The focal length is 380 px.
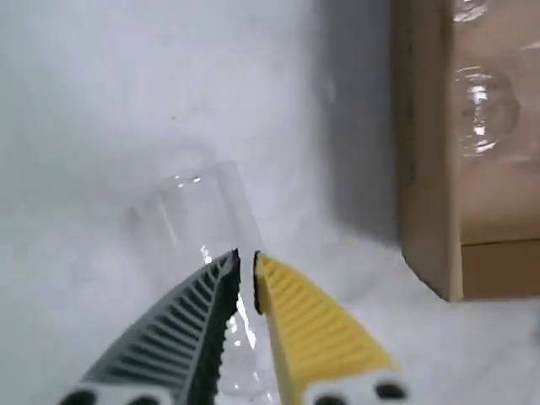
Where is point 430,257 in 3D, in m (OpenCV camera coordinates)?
(0.060, 0.020, 0.144)

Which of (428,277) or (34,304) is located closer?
(428,277)

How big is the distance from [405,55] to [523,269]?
0.098 m

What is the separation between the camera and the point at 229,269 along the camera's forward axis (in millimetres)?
122

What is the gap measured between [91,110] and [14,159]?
4.3 cm

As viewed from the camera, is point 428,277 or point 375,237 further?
point 375,237

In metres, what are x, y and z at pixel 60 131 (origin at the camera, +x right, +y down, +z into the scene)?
(-0.097, -0.033, 0.176)

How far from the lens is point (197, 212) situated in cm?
18.0

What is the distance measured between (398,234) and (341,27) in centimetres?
9.8

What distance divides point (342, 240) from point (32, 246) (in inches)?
5.82

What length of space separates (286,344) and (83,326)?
138 mm

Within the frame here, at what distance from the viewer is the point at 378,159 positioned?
17.7cm

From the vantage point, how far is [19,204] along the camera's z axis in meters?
0.180

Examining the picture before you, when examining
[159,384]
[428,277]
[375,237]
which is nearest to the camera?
[159,384]

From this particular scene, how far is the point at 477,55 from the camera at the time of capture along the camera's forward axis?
6.70 inches

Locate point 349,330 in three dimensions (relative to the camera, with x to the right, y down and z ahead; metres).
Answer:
(0.020, 0.032, 0.096)

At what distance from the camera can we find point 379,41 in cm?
17.1

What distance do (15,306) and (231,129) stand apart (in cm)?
13.6

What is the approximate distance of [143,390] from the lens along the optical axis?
0.075 m

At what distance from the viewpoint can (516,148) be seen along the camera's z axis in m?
0.175

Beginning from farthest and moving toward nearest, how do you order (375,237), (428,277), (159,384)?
(375,237) > (428,277) > (159,384)

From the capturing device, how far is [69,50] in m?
0.172

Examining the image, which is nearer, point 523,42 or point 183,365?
point 183,365
